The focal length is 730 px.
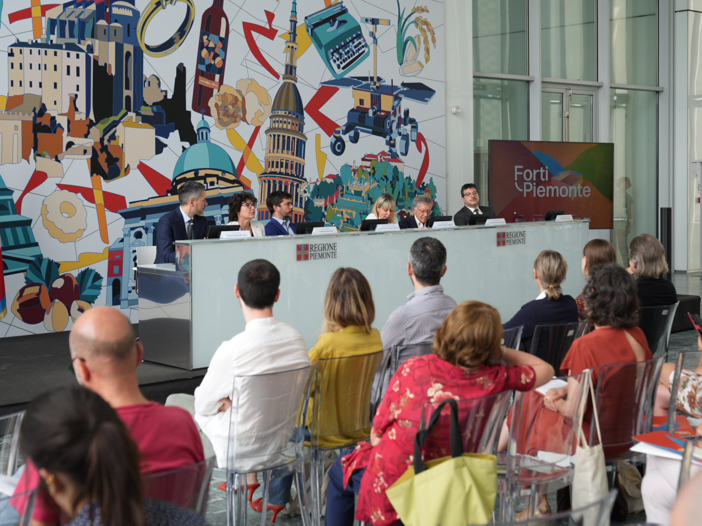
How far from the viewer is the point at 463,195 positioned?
8.14 m

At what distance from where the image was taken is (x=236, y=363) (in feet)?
8.70

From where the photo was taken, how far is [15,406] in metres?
4.24

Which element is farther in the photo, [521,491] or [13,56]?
[13,56]

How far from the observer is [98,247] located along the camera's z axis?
7.02 metres

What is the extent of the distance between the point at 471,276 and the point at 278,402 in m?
4.45

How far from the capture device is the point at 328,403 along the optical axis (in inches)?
111

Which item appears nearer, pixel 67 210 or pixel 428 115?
pixel 67 210

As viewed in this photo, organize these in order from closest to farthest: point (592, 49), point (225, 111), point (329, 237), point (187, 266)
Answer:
point (187, 266)
point (329, 237)
point (225, 111)
point (592, 49)

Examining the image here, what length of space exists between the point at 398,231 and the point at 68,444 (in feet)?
17.2

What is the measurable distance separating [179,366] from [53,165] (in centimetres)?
274

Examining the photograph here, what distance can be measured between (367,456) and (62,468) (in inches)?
53.8

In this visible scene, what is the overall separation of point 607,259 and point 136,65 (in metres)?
5.12

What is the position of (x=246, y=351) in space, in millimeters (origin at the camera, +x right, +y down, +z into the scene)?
(-381, 326, 2675)

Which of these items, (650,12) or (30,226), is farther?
(650,12)

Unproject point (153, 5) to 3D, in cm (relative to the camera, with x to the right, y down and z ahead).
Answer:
(-196, -257, 728)

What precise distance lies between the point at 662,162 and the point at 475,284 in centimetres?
761

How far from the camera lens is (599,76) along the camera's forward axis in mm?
11890

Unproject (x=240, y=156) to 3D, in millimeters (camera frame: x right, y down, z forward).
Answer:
(-1203, -1166, 7951)

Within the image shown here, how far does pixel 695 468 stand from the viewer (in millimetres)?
1760

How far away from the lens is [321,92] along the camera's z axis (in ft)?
28.4

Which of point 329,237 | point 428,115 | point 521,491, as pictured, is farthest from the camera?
point 428,115

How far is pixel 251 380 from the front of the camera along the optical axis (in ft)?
8.08
